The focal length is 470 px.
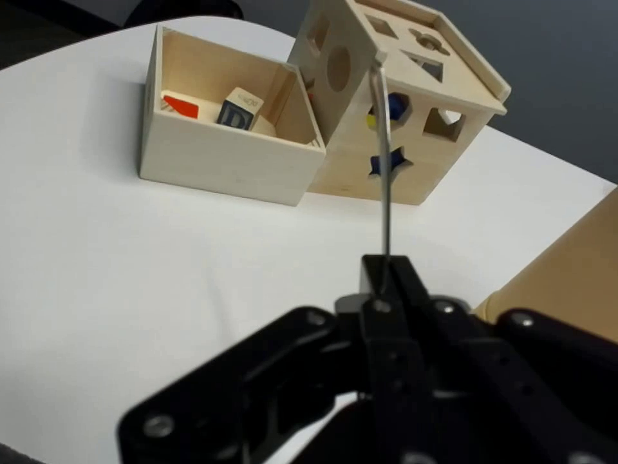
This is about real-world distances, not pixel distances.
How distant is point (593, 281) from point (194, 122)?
0.267m

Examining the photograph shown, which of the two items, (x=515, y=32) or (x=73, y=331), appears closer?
(x=73, y=331)

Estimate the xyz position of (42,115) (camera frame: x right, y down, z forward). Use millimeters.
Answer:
(-204, -89, 358)

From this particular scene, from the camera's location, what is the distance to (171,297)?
0.298m

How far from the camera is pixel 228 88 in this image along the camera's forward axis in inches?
17.81

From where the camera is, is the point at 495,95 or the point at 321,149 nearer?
the point at 321,149

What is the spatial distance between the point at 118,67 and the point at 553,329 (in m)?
0.438

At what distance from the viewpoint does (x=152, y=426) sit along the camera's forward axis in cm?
8.4

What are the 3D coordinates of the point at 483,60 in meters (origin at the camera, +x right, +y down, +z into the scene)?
(0.157, -0.155, 0.433)

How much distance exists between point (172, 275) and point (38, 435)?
0.118m

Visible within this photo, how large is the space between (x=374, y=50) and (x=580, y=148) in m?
1.179

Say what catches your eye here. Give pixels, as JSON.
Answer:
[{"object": "spoon", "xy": [386, 167]}]

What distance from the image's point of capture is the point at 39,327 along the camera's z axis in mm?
251

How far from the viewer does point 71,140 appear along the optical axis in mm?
353

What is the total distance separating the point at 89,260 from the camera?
29.1cm

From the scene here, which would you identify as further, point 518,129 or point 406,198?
point 518,129

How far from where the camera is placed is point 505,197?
1.947ft

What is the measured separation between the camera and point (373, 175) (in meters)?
0.447
